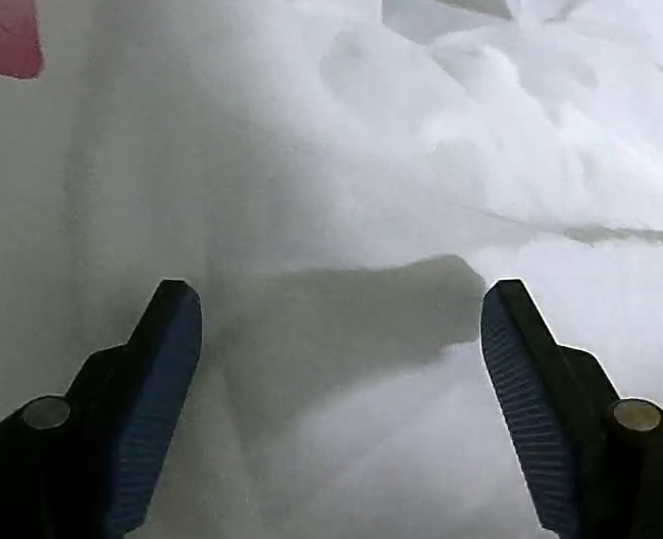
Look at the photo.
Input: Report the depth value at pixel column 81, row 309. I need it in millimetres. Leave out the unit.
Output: 131
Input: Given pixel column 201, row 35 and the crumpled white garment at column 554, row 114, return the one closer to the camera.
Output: pixel column 201, row 35
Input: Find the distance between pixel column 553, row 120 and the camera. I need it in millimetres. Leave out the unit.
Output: 182
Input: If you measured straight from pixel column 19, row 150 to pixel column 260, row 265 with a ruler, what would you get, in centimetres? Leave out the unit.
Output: 6.5
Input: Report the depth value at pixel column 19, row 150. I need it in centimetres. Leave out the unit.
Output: 13.8
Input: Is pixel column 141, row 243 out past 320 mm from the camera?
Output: Nope.
